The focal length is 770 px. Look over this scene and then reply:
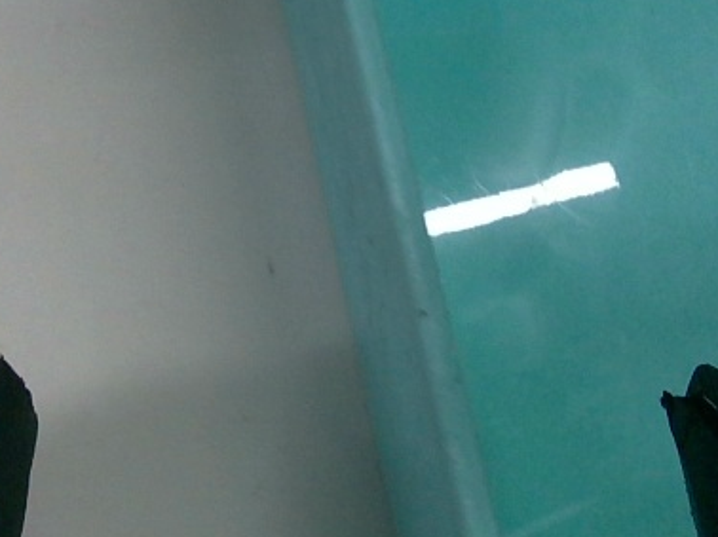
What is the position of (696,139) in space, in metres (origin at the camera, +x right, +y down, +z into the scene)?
(0.094, -0.036, 0.222)

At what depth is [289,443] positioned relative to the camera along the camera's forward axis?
183 mm

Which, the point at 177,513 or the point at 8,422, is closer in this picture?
the point at 8,422

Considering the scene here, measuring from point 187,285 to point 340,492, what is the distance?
0.202 feet

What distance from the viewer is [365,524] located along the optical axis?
0.183m

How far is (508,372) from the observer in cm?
19.4

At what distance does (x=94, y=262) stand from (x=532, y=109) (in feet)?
0.401

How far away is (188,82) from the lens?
0.197 meters

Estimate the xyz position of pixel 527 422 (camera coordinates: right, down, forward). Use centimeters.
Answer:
(4.0, 3.7, 19.3)

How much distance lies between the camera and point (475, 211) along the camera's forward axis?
0.201 meters

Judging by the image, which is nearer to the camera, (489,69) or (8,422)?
(8,422)

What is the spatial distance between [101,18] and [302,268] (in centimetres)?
8.6

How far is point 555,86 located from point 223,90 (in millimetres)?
91

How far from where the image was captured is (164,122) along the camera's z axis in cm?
19.4

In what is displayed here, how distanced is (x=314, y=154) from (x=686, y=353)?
109 millimetres

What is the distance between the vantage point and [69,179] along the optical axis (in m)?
0.186

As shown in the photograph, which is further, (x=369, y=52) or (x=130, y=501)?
(x=130, y=501)

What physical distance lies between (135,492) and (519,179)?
12.3 cm

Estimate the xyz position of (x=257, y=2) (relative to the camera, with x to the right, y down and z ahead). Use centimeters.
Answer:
(-2.8, -7.2, 20.4)

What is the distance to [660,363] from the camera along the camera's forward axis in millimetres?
204

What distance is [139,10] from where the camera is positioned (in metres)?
0.199
